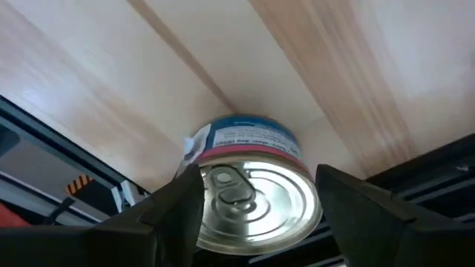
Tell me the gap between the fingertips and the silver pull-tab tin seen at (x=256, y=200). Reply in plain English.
Right now, the silver pull-tab tin seen at (x=256, y=200) is 0.7 in from the gripper tips.
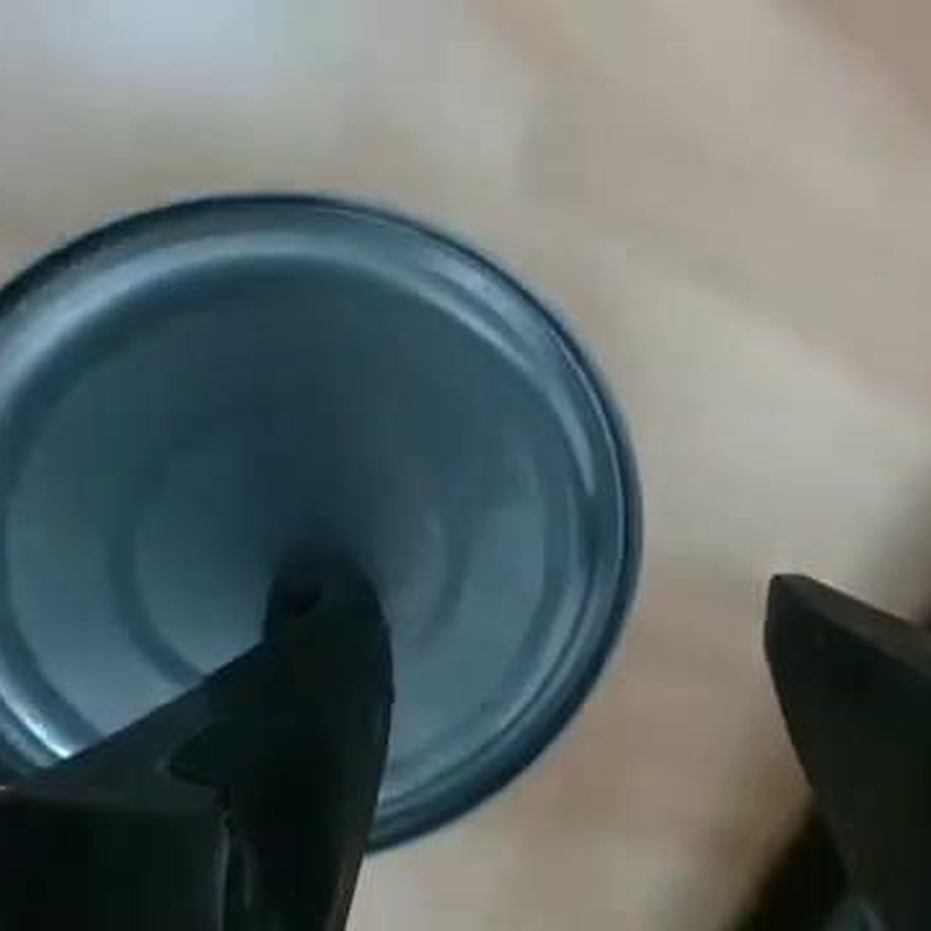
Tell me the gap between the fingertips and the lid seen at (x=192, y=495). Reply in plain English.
Right now, the lid seen at (x=192, y=495) is 2.3 in from the gripper tips.
